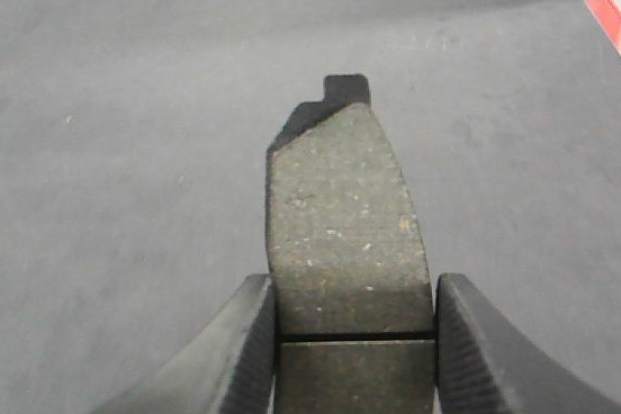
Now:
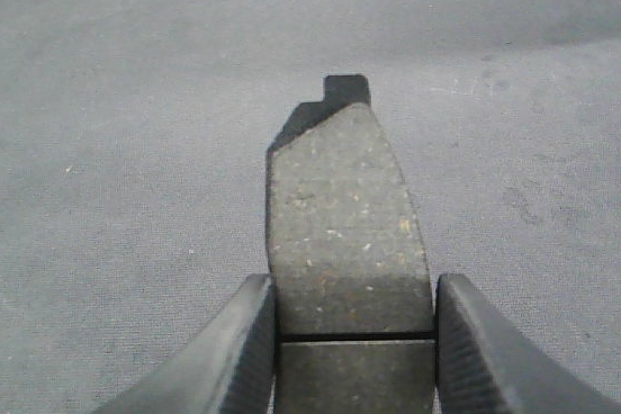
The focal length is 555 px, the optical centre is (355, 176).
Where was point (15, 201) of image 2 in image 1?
[21, 146]
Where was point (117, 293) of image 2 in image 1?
[117, 212]
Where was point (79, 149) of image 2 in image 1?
[76, 103]
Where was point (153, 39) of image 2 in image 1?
[140, 12]
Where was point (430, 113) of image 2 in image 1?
[390, 64]
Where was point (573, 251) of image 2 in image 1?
[507, 165]
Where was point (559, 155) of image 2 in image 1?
[500, 94]
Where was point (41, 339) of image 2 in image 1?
[52, 249]
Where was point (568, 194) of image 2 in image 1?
[506, 123]
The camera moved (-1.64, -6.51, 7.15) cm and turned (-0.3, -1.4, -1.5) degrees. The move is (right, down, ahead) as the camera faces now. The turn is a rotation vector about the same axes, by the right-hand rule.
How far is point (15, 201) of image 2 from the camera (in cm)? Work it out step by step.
Match in image 1: (21, 146)
Lens distortion: small
Without the rotation = (21, 146) rotated by (0.3, 1.4, 1.5) degrees = (40, 135)
Parallax in y = 135 - 201 = -66 px
Pixels from centre = 135 - 176 = -41 px
Depth = (focal length · move down - pixels from centre · move ahead) / parallax = (555 · (-6.51) - (-41) · 7.15) / (-66) = (-3613.05 - (-293.15)) / (-66) = -3319.9 / (-66) = 50.3 cm
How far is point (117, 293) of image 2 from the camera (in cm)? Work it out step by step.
Match in image 1: (117, 212)
Lens distortion: small
Without the rotation = (117, 212) rotated by (0.3, 1.4, 1.5) degrees = (132, 203)
Parallax in y = 203 - 293 = -90 px
Pixels from centre = 203 - 176 = 27 px
Depth = (focal length · move down - pixels from centre · move ahead) / parallax = (555 · (-6.51) - 27 · 7.15) / (-90) = (-3613.05 - 193.05) / (-90) = -3806.1 / (-90) = 42.3 cm
